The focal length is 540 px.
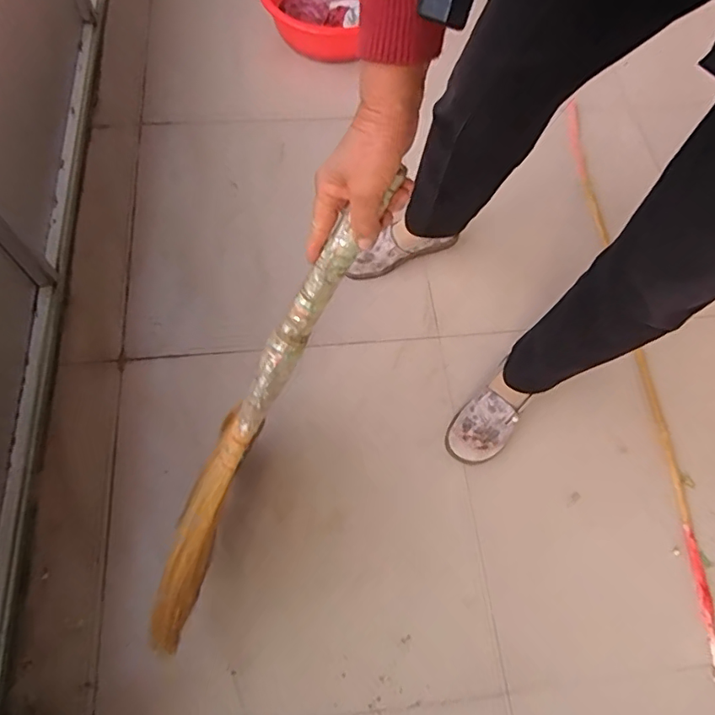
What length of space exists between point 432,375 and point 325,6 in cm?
103.4

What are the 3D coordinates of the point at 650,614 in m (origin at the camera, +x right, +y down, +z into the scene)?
(0.456, 0.400, 0.835)

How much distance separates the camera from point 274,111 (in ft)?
4.14

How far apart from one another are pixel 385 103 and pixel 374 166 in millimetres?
47

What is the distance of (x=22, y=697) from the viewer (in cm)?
75.2

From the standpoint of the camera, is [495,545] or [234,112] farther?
[234,112]

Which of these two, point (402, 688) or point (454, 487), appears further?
point (454, 487)

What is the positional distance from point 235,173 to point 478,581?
953mm

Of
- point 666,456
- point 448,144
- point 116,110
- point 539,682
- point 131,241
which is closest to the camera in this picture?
point 448,144

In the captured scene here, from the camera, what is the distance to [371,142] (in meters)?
0.43

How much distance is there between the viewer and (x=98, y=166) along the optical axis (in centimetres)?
116.5

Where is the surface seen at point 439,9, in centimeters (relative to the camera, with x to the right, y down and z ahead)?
(5.4, -22.6, 34.9)

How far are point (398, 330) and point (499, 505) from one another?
14.38 inches

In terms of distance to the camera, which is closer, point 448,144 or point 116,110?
point 448,144

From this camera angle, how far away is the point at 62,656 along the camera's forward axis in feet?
2.56

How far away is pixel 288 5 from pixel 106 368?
1035mm

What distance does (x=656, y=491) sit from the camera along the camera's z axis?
92.1cm

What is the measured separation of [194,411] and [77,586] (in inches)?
12.45

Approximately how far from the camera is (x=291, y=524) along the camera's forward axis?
86.3 centimetres

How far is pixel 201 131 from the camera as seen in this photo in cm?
122.3

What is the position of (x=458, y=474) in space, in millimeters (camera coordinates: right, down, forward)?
(172, 199, 915)

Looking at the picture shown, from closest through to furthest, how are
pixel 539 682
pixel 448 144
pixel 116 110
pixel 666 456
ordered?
pixel 448 144 < pixel 539 682 < pixel 666 456 < pixel 116 110

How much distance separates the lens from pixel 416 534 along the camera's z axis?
0.87 metres
